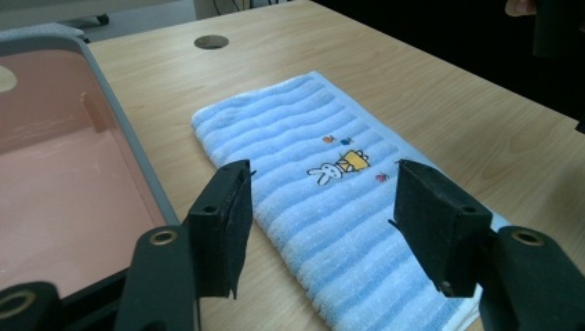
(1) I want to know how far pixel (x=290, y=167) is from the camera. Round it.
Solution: Approx. 9 inches
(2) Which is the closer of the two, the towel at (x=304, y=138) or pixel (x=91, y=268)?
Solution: Pixel (x=91, y=268)
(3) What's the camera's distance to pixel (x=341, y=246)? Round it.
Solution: Approx. 8 inches
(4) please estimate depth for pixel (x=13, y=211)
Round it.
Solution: Approx. 9 inches
